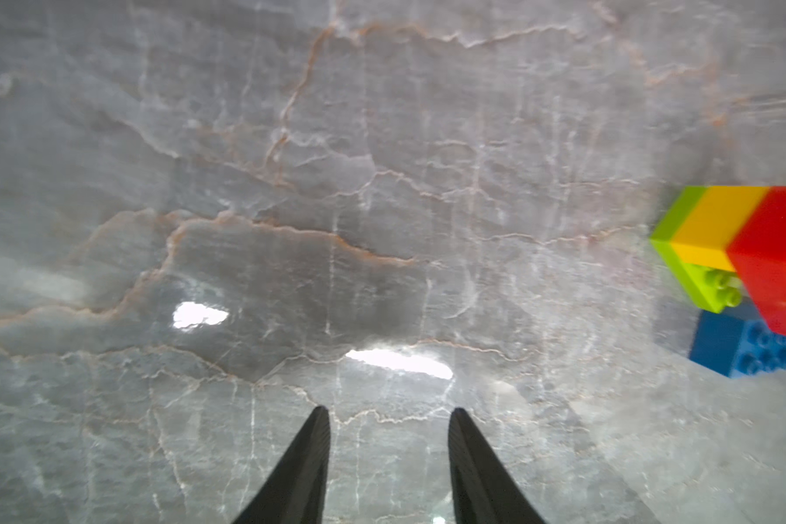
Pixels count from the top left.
Input: From the point of view of a person staring straight into this camera, is the lime-green brick at pixel <705, 282> toward their left or right?
Output: left
Input: If one arm comes in from the left edge of the photo and another from the right, which arm is nearer to the yellow brick at pixel <725, 208>, left or right?
Output: right
Input: Assuming x increases rightward, does the lime-green brick at pixel <705, 282> have a smaller x-coordinate than the image's centre pixel?
Output: no
